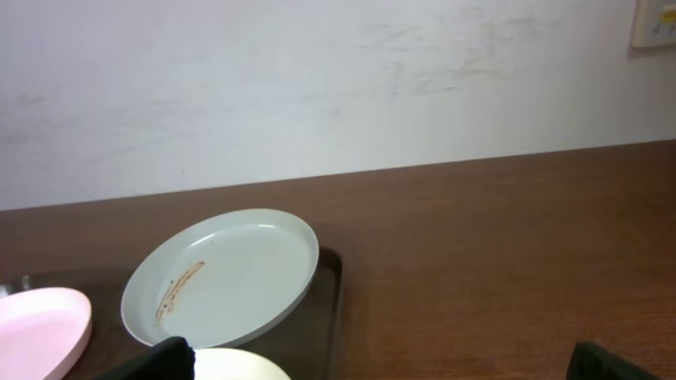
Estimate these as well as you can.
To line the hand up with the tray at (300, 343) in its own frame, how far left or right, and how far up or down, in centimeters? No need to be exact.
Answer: 7 cm left, 16 cm down.
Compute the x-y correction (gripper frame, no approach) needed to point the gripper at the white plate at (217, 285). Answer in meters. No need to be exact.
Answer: 0.17 m left, 0.16 m down.
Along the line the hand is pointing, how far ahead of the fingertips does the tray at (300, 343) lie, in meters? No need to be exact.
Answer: 0.18 m.
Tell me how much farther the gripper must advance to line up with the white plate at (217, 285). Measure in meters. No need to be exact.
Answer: 0.26 m.
